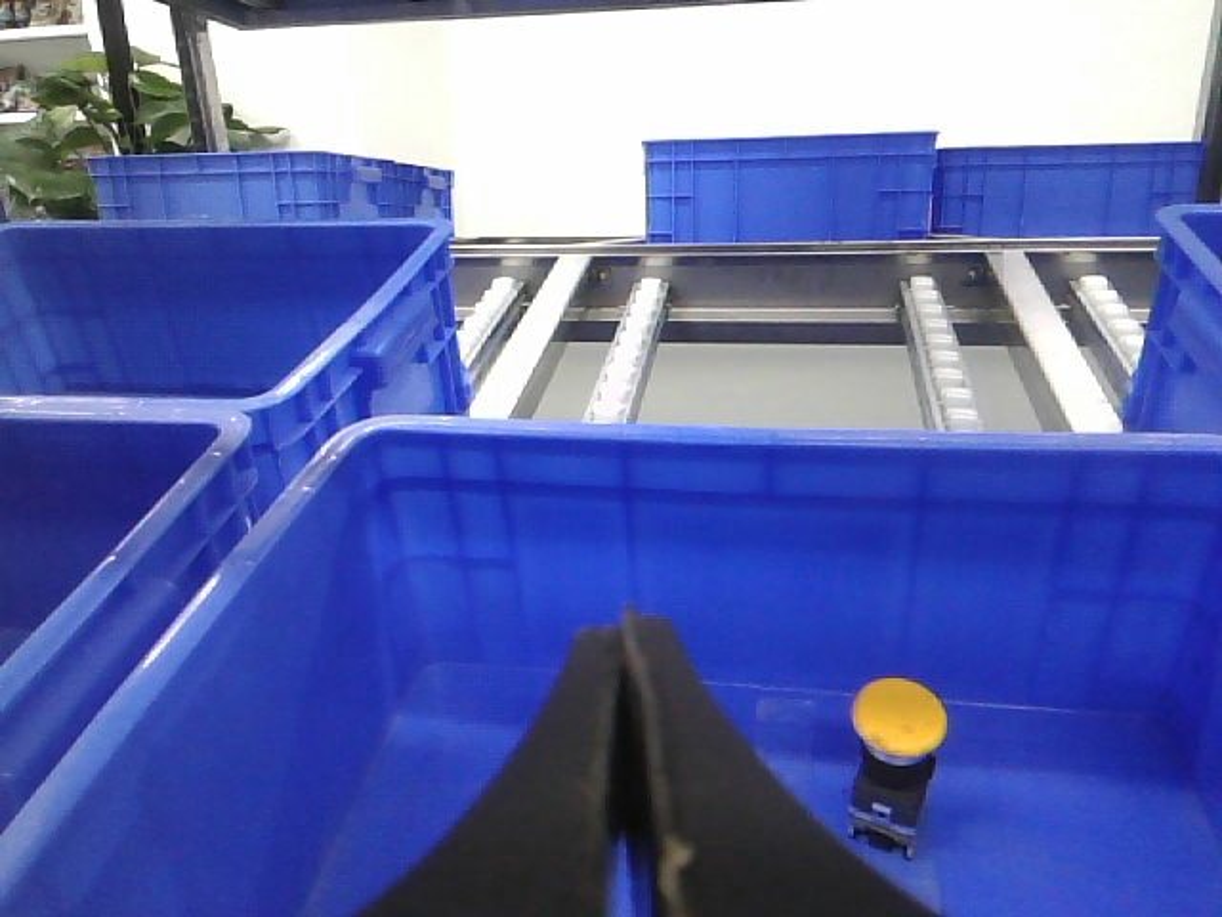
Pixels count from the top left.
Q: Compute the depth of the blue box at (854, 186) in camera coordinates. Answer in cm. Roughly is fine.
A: 145 cm
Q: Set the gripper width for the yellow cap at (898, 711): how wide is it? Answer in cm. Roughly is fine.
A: 4 cm
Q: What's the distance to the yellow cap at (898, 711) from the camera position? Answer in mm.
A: 404 mm
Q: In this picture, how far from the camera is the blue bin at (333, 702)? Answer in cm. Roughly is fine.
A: 45 cm
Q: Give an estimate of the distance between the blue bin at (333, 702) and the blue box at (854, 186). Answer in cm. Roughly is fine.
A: 124 cm
